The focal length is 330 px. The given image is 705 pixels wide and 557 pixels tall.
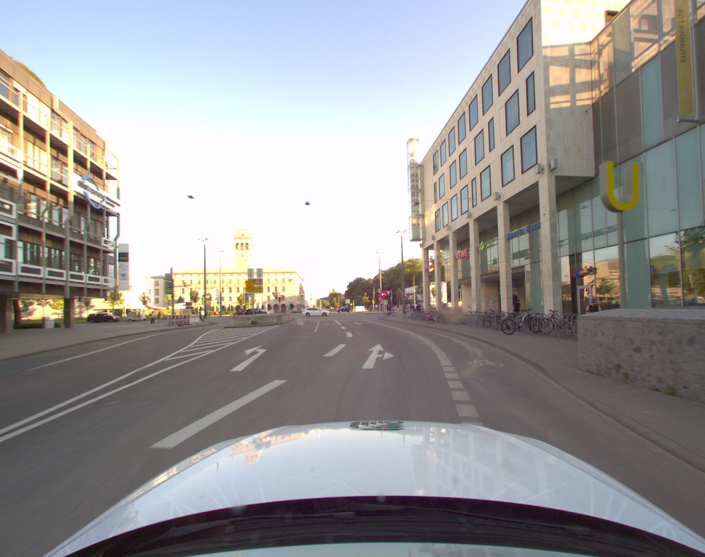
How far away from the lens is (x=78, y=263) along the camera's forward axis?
3363 centimetres

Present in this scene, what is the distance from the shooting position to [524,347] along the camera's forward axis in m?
9.38

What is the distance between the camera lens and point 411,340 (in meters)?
13.2

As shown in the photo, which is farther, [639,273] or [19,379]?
[639,273]

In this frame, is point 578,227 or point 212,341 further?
point 578,227

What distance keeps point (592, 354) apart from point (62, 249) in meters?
38.1

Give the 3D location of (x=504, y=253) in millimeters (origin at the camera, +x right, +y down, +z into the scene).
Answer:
(11612, -1819, 24312)

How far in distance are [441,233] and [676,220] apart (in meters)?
23.5

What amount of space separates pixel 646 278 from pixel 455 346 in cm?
1346

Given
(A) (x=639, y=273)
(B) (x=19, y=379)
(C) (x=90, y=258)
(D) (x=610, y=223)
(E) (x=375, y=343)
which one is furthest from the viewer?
(C) (x=90, y=258)

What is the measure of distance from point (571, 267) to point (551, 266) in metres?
8.49

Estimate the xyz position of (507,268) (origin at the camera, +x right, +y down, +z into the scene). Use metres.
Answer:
(11.80, -0.72, 24.18)

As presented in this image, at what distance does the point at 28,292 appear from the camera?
2741 cm

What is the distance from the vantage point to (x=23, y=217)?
1078 inches

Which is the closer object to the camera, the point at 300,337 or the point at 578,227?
the point at 300,337

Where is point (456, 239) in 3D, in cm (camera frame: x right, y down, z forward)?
(1264, -453, 3896)

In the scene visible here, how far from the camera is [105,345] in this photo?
15.3m

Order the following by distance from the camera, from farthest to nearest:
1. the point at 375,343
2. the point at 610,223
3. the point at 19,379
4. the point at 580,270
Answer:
the point at 580,270, the point at 610,223, the point at 375,343, the point at 19,379

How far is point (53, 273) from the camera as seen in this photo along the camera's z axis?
3017 centimetres

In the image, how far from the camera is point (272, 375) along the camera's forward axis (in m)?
6.80

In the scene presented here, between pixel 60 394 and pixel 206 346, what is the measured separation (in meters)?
6.80

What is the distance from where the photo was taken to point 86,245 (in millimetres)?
32993

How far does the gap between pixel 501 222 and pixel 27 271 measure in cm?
3700
